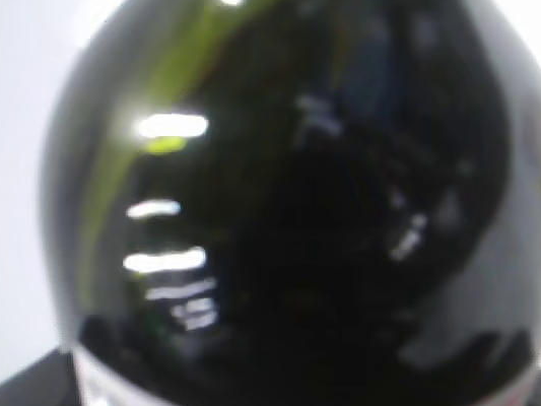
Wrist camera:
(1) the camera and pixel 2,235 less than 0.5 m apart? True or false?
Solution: true
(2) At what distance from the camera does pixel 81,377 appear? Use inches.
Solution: 3.1 in
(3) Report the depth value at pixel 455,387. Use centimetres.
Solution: 9.3 cm
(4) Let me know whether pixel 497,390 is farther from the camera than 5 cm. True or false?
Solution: true
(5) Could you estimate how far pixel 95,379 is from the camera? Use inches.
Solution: 3.1 in
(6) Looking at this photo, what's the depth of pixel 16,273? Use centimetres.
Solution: 30.6 cm
